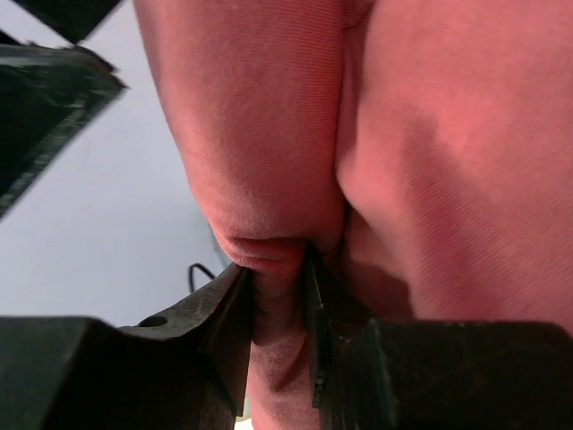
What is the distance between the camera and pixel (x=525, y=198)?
Roughly 2.5 in from the viewpoint.
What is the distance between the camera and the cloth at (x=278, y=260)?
Roughly 4.5 in from the viewpoint.
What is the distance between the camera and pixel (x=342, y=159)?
Roughly 4.0 in from the viewpoint.
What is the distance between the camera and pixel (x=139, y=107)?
Roughly 21.3 in from the viewpoint.
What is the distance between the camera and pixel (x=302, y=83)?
Roughly 3.6 in from the viewpoint.
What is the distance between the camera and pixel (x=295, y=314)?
Roughly 5.1 in from the viewpoint.
